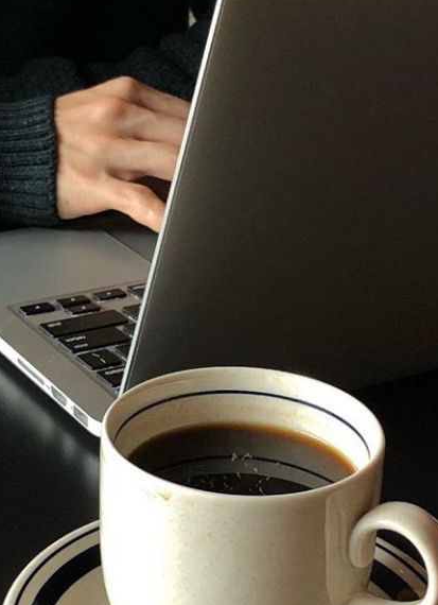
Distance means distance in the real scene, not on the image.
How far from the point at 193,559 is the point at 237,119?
0.20 m

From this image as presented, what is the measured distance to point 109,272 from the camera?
2.66 ft

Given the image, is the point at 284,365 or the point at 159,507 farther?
the point at 284,365

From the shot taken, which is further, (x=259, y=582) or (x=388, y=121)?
(x=388, y=121)

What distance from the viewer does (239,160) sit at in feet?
1.69

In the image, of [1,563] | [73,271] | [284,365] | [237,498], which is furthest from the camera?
[73,271]

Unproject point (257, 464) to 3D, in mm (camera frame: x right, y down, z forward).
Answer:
(14, 61, 439)

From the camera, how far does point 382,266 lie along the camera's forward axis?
1.99ft

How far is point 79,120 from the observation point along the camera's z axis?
95 centimetres

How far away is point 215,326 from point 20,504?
128 millimetres

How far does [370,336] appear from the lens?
640mm

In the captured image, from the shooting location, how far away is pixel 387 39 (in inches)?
20.1

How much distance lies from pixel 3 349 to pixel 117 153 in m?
0.28

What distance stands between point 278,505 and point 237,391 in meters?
0.08

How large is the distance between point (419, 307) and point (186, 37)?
2.04 feet

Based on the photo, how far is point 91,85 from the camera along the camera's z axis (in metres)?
1.14

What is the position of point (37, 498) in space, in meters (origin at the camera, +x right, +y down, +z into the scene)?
(-0.09, 0.09, 0.56)

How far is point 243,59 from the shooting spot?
485mm

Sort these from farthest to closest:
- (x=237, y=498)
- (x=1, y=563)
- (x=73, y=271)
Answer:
(x=73, y=271) > (x=1, y=563) > (x=237, y=498)

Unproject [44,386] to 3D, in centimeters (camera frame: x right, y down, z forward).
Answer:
(-10, 5, 65)

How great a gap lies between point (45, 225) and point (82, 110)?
0.11 m

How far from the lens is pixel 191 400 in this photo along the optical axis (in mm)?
450

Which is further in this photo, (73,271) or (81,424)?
(73,271)
